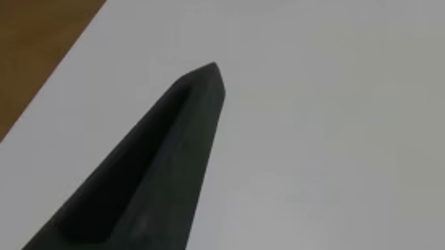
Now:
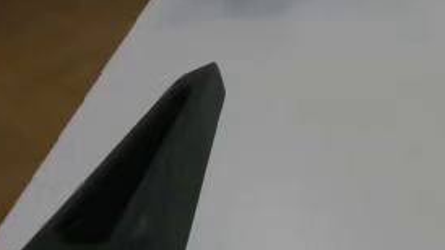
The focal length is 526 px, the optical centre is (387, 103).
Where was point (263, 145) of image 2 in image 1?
[254, 109]
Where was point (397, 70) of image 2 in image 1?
[396, 39]
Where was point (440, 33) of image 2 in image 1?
[443, 3]
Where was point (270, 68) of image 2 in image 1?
[264, 32]
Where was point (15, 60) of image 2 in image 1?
[2, 18]
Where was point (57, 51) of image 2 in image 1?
[46, 10]
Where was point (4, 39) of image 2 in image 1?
out of view
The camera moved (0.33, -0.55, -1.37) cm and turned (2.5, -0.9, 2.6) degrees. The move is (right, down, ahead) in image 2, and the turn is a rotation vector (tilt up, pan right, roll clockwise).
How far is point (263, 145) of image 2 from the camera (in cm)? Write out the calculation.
Same point in image 1: (254, 109)
Lens distortion: small
Corrected for the turn = (254, 109) rotated by (-2.5, 0.9, -2.6) degrees = (263, 138)
Shift in y = 138 − 145 = -7 px, too small to triangulate
Depth by eye ≈ 35.4 cm
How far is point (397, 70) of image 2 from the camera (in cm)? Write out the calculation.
Same point in image 1: (396, 39)
Lens distortion: small
Corrected for the turn = (396, 39) rotated by (-2.5, 0.9, -2.6) degrees = (402, 62)
Shift in y = 62 − 70 = -8 px, too small to triangulate
Depth by eye ≈ 40.2 cm
